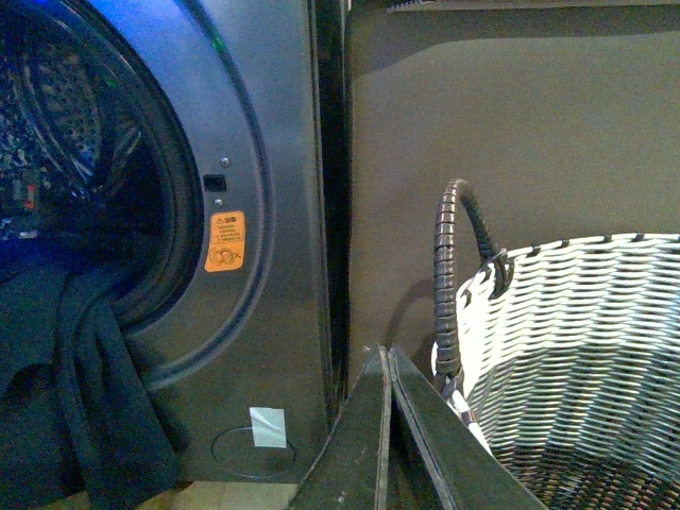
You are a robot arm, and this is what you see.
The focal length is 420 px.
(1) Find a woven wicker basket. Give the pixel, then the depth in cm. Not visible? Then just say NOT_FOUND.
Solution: x=595, y=339, 42.2 centimeters
